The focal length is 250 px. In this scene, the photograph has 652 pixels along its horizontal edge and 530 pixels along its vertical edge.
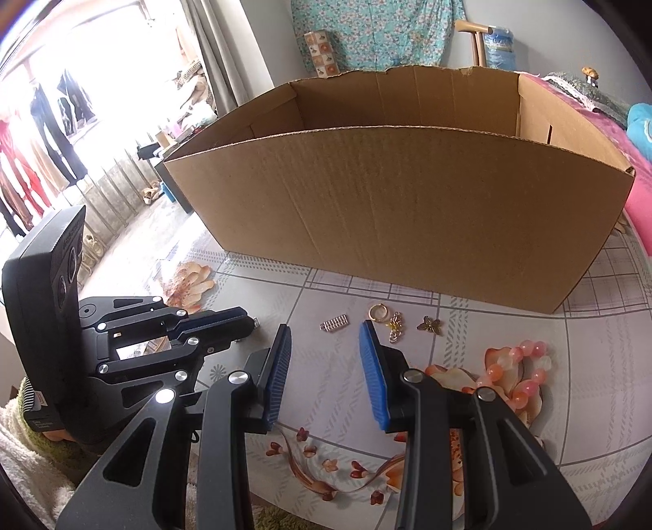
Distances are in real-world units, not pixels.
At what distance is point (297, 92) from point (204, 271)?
259 mm

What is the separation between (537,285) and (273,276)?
193mm

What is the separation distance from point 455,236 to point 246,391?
11.0cm

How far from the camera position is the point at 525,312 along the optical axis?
0.403 ft

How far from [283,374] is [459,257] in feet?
0.338

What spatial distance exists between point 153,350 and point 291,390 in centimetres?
14.7

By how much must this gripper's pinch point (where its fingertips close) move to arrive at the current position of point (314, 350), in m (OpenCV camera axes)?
(-0.006, 0.015, 0.026)

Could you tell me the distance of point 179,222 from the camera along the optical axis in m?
1.407

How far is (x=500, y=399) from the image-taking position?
6.0cm

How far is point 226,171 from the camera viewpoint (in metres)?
0.138

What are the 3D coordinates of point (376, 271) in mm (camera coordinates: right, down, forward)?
(36, 1, 164)

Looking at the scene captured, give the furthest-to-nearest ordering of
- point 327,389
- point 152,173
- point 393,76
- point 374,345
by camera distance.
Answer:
point 152,173 > point 393,76 > point 327,389 > point 374,345

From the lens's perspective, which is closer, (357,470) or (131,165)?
(357,470)

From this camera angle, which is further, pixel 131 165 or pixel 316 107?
pixel 131 165

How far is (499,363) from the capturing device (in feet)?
0.364

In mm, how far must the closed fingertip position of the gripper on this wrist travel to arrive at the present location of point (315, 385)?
35

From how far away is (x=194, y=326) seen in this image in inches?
5.87

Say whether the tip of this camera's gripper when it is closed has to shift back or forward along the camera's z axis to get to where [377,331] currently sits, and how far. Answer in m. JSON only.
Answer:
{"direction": "forward", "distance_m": 0.022}

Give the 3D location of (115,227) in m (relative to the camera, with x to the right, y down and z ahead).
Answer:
(-1.977, -0.397, 1.744)

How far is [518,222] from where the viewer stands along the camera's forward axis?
8.3 centimetres

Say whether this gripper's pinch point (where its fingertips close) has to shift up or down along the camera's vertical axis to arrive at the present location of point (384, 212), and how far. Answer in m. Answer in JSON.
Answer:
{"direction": "up", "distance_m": 0.064}

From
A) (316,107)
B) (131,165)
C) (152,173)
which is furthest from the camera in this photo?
(152,173)

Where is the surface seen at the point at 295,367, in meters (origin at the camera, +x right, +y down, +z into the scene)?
(-0.018, 0.063, 0.150)

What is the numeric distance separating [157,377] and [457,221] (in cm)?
16.7

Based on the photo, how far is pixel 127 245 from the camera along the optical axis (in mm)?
1537

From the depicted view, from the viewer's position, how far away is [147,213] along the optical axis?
5.841ft

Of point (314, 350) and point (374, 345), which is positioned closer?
point (374, 345)
